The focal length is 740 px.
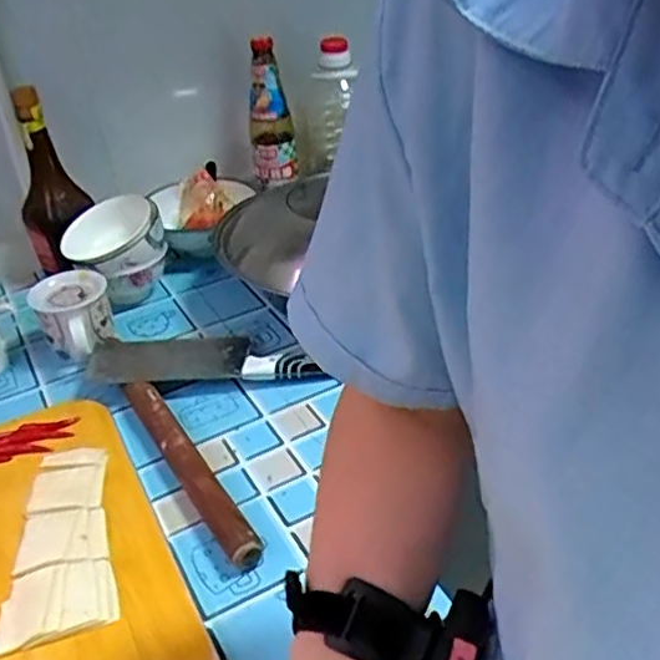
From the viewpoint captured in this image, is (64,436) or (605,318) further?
(64,436)

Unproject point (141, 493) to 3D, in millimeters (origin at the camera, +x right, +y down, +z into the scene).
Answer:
(-179, 155, 696)

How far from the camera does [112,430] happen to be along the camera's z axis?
0.78 metres

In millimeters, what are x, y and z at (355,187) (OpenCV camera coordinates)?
(11, -61, 315)

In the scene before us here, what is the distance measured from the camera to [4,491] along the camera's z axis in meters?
0.71

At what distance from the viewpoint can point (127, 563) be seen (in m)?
0.62

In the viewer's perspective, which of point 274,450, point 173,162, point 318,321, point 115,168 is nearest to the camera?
point 318,321

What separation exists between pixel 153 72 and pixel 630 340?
51.06 inches

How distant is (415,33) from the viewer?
243mm

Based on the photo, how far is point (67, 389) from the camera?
84.0 cm

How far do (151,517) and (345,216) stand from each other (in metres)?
0.44

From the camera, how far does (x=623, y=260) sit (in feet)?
0.65

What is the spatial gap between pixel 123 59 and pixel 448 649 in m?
1.14

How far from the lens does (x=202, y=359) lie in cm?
84.2

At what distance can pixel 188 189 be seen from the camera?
3.588 ft

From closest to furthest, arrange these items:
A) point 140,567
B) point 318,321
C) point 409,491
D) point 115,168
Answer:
point 318,321
point 409,491
point 140,567
point 115,168

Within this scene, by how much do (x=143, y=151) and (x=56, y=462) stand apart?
738mm

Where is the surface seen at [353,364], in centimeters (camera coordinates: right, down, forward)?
(1.1, 1.7, 36.1)

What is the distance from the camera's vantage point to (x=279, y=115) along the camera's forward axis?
1.10 meters

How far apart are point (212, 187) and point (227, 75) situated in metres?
0.59

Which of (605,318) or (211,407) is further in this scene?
(211,407)

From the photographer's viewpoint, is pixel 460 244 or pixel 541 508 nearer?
pixel 541 508

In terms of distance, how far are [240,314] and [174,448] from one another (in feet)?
0.88
